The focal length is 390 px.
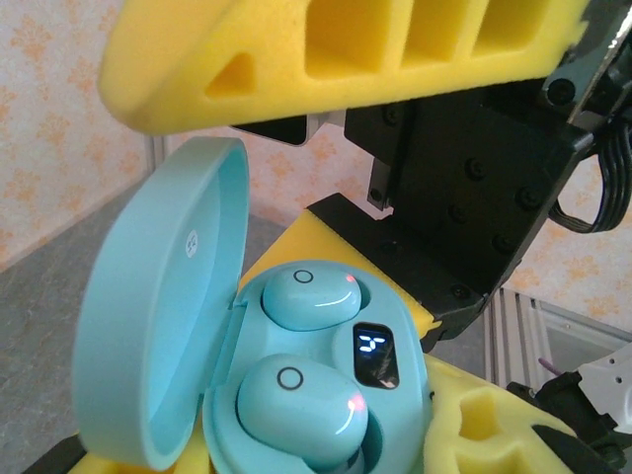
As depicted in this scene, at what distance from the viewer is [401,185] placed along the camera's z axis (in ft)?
0.417

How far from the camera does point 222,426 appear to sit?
0.064 meters

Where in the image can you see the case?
(163,316)

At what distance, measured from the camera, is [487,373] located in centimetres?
57.9

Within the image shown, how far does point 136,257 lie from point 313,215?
0.086 m

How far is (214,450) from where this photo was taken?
0.206ft

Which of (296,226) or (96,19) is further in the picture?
(96,19)

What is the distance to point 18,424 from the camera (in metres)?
0.413

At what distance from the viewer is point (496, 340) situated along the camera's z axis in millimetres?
632

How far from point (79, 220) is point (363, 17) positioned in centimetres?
74.4

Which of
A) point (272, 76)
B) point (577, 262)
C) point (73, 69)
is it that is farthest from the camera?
point (577, 262)

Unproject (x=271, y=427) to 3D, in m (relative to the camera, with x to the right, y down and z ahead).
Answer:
(-0.006, 0.030, 0.062)

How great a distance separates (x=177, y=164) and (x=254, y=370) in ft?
0.124

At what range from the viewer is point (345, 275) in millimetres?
93

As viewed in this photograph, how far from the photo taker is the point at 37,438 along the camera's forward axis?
0.405 meters

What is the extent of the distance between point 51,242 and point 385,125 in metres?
0.669

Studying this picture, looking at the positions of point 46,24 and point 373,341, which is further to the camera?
point 46,24

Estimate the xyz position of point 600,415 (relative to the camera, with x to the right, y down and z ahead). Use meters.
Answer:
(0.284, 0.174, 0.378)
